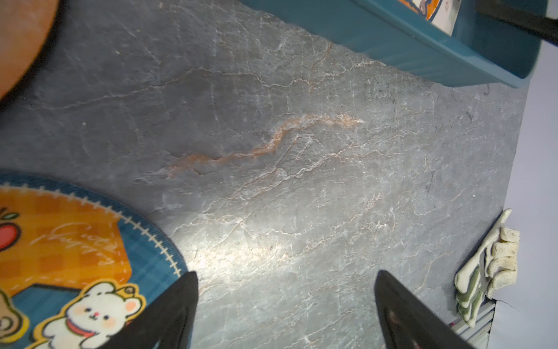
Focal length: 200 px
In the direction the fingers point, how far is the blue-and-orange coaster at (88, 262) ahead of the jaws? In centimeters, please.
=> 1.3 cm
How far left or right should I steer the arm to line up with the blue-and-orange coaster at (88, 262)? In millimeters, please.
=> 106 mm left
